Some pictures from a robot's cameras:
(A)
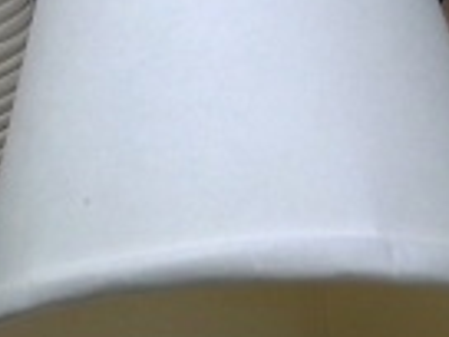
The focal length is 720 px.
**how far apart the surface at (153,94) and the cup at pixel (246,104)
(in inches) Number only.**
0.4

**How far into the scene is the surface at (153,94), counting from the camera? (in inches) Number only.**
2.8

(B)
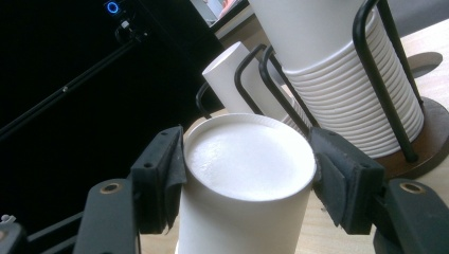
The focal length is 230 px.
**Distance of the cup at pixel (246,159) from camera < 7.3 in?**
yes

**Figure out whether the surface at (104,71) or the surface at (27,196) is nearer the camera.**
surface at (27,196)

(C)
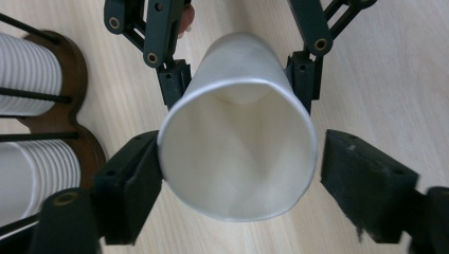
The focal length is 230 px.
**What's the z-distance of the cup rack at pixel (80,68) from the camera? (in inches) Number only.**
9.2

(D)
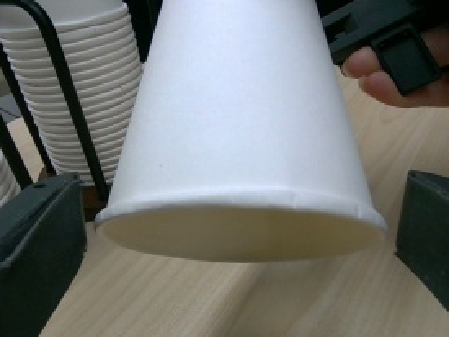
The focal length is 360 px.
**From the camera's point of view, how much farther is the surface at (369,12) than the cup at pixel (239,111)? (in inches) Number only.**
2.9

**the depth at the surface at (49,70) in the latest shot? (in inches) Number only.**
7.2

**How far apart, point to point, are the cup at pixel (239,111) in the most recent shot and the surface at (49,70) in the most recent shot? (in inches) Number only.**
5.7

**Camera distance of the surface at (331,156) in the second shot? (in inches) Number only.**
3.3

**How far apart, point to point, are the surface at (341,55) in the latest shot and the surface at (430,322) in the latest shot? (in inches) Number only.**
4.6

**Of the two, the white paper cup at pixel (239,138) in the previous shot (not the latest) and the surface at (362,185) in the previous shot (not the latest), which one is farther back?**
white paper cup at pixel (239,138) in the previous shot (not the latest)

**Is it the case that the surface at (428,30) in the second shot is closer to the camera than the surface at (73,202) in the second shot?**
yes

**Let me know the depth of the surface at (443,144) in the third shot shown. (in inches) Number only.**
6.6

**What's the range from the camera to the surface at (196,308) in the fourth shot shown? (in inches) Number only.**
6.2

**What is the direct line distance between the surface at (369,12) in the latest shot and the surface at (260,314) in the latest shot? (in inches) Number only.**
5.5

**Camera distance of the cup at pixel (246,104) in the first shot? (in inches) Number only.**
2.7

